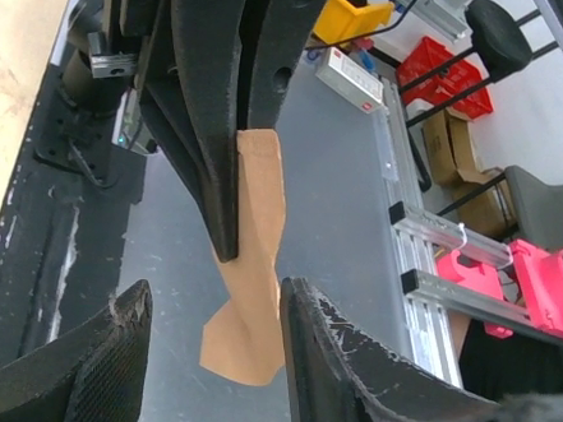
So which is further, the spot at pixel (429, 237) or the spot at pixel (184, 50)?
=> the spot at pixel (429, 237)
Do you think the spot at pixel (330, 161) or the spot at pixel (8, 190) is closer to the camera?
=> the spot at pixel (8, 190)
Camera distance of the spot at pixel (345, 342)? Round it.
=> about 10 cm
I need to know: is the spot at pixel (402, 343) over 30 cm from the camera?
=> yes
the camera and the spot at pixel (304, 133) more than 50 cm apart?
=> yes
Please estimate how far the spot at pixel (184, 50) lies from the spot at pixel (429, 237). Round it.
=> about 72 cm
